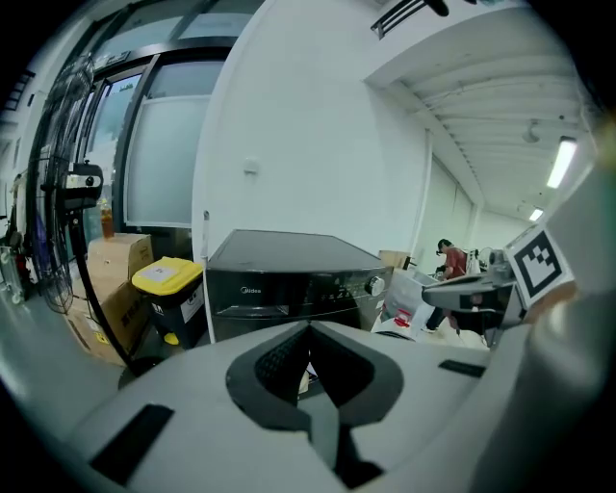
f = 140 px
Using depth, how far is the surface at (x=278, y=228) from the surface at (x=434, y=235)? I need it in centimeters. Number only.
267.7

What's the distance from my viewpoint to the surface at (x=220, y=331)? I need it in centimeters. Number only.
33.3

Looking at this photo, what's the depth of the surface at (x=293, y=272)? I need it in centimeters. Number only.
34.1

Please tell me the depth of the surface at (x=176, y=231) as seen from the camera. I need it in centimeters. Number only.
115.2

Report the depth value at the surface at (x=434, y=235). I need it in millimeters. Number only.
2064

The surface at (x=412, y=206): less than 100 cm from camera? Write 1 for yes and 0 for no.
0

